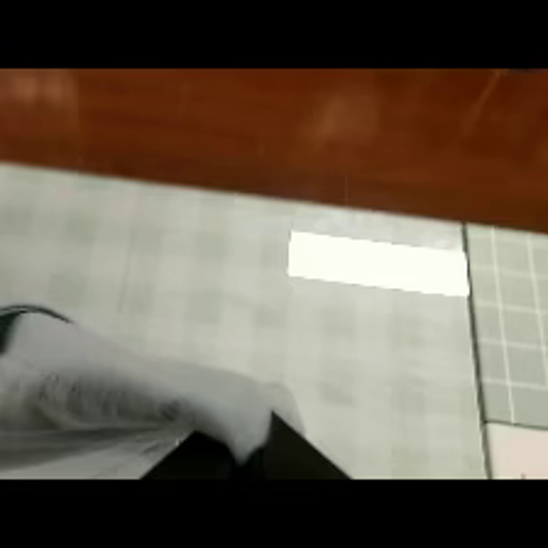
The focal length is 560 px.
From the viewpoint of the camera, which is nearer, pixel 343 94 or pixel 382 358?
pixel 382 358

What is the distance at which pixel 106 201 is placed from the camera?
2.257ft

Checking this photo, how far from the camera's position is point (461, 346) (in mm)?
650

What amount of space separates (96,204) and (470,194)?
0.492m

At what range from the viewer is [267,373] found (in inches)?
24.25

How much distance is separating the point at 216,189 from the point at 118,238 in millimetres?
143

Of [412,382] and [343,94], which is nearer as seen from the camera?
[412,382]

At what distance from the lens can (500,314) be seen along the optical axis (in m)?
0.672

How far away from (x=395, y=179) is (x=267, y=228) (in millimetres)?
199

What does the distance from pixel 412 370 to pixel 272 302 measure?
0.175 meters

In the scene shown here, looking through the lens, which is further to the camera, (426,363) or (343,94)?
(343,94)

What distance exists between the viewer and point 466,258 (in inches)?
27.76

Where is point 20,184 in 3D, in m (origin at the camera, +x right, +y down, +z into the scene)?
(-0.265, -0.148, 0.686)

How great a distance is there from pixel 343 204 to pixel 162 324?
0.287 metres

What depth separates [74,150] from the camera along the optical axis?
72.6 centimetres

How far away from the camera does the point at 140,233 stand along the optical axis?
2.209 ft

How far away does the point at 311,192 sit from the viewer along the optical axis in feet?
2.403

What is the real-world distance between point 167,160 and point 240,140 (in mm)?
106

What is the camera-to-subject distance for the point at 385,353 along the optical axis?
0.638m

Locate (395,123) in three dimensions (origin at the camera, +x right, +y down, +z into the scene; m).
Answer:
(0.225, -0.260, 0.802)

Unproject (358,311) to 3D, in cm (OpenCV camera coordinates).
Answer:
(14.2, 0.7, 65.6)
